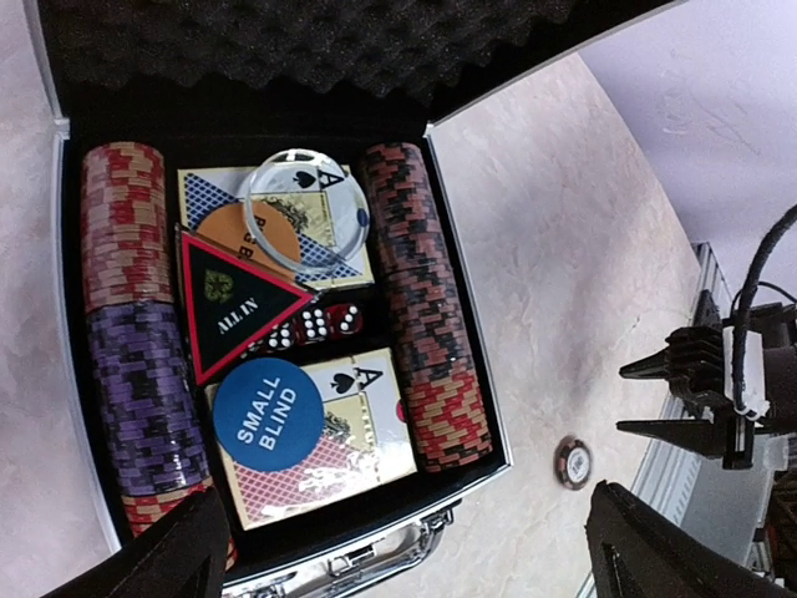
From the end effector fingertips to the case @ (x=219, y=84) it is 7.4 in.
